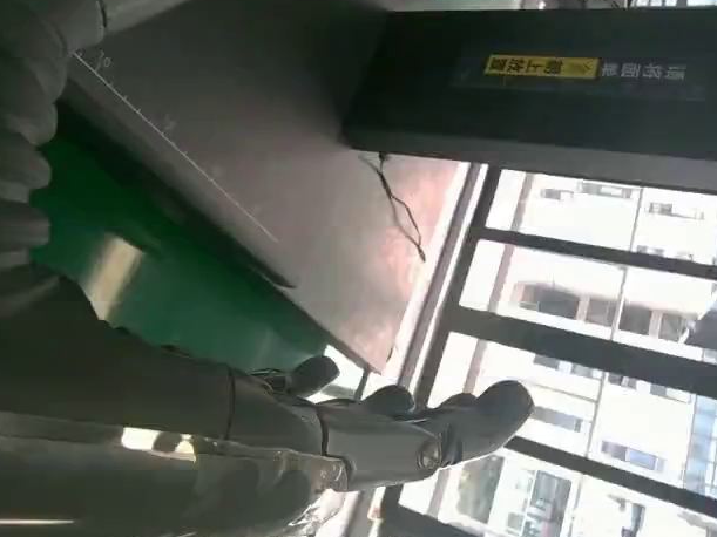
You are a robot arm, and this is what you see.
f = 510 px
Distance of the spot at column 299, row 88 from the lens?
41.1 cm.

How far away does the spot at column 329, row 148 sit from the point where this was shot?
46.3 cm.

Which of these two is further from the camera: the spot at column 404, row 129, the spot at column 151, row 90?
The spot at column 404, row 129.

What's the distance to the spot at column 604, row 67 from the camera position?
38.8 cm.

Need depth of the spot at column 619, row 15 from the camera.
40.2 cm.

Depth estimate for the spot at column 508, row 123, please.
40.4 cm.

